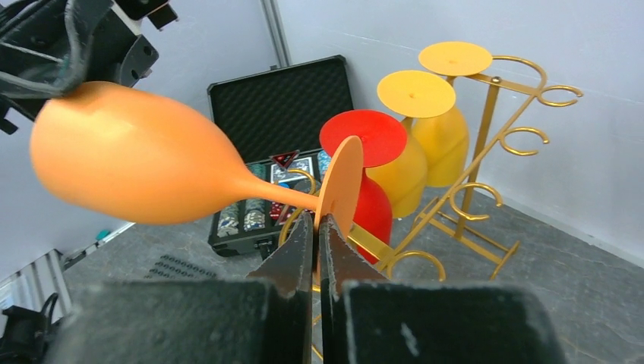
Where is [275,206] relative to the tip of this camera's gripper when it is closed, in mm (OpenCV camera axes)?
(-86, 29, 486)

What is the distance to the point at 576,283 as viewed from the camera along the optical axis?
49.7cm

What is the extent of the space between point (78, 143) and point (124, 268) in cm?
61.4

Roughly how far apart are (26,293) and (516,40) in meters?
1.00

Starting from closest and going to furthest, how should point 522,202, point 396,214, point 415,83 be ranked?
point 415,83
point 396,214
point 522,202

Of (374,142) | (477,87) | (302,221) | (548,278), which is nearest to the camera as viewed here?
(302,221)

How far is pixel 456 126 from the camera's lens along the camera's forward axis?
0.40 meters

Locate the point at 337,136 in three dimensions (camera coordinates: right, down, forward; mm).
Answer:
(15, -41, 289)

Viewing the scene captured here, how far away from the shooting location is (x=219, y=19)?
0.77m

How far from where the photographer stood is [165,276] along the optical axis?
2.037ft

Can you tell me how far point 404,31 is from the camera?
60.7 centimetres

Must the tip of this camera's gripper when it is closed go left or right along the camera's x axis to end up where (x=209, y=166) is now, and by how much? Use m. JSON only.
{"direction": "left", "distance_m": 0.055}

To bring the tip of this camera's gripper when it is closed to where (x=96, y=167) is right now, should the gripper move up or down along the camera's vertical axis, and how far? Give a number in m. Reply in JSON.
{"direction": "up", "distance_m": 0.024}

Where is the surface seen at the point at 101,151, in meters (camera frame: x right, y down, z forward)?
(-0.110, -0.016, 0.163)

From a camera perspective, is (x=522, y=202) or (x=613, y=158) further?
(x=522, y=202)

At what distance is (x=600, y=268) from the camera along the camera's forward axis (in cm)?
50.8

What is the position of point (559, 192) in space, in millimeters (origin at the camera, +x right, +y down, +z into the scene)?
(411, 16, 559)

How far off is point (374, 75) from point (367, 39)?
78mm

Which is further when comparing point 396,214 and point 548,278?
point 548,278

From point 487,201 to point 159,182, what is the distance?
0.62 meters

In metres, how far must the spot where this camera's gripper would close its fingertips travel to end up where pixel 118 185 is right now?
0.10

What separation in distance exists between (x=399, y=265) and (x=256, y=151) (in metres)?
0.41

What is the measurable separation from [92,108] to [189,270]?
0.51m

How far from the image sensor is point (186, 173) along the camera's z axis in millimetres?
164

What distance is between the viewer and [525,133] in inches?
21.58

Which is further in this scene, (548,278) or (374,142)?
(548,278)

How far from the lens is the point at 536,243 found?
21.81 inches
